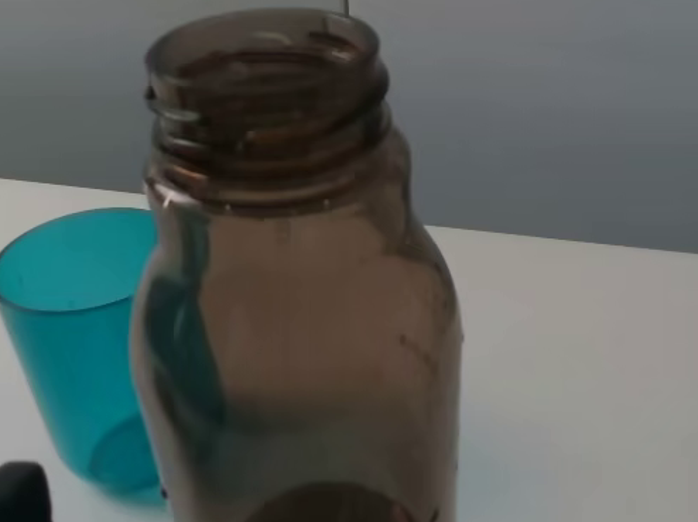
Operator: Estimate how far from the lens the spot at pixel (x=9, y=143) is. Answer in metres. Just the number.
Robot: 0.721
Operator: Estimate how far from the lens the spot at pixel (x=88, y=55) is. Answer in metres. Just the number.
Robot: 0.652
Operator: Estimate how far from the lens the spot at pixel (x=630, y=4) is. Answer in metres. Just the number.
Robot: 0.503
